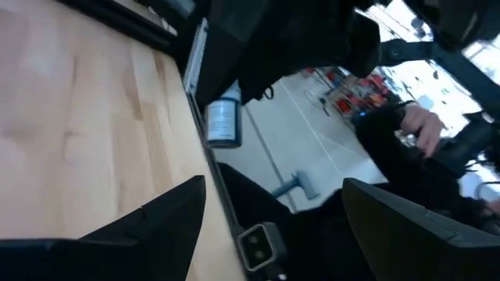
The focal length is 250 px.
Please work out how wide the small bottle is. (in cm) Answer: 1.6 centimetres
What is the true length of the small bottle, not its size in pixels, in cm? Answer: 2.7 centimetres
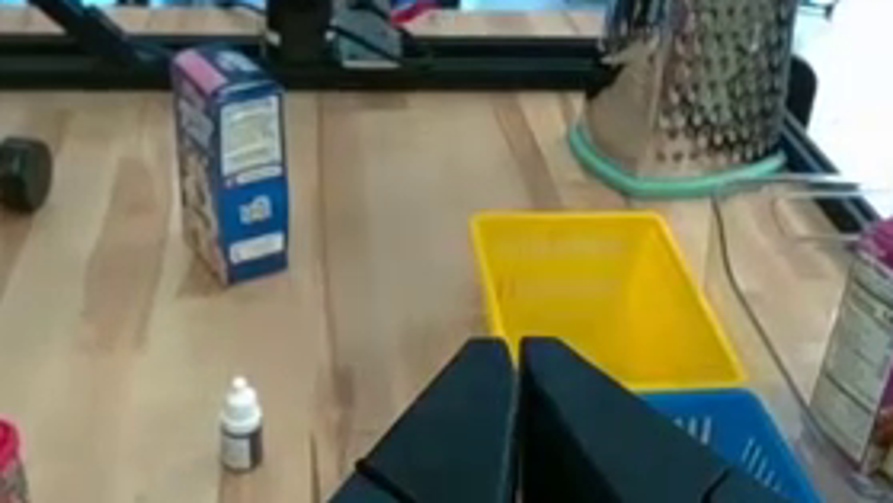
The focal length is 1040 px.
What is the true length of the box at x=225, y=94, not its size in pixels, in cm? Answer: 13.3 centimetres
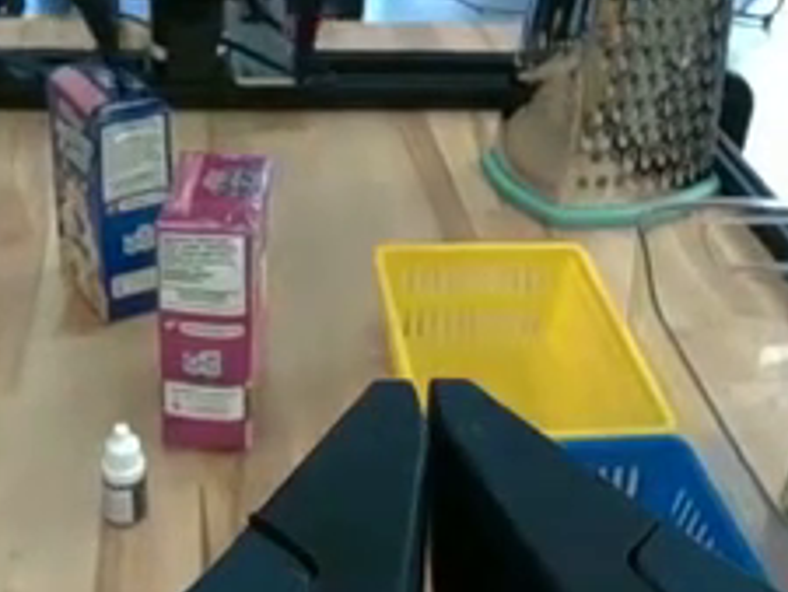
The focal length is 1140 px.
What is the true length of the pink Raisin Bran carton at x=222, y=183, not its size in pixels, in cm? Answer: 13.4 centimetres
